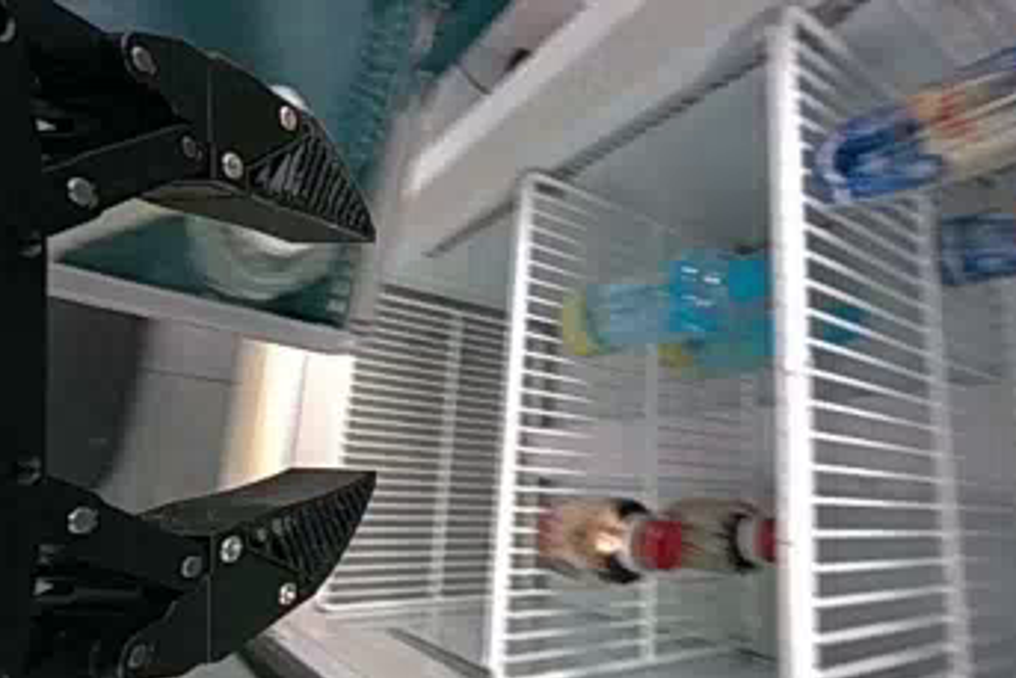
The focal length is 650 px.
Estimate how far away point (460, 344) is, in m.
1.09
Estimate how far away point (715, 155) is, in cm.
56.9
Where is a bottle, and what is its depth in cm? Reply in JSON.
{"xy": [608, 540], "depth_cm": 46.5}
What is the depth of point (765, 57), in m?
0.44
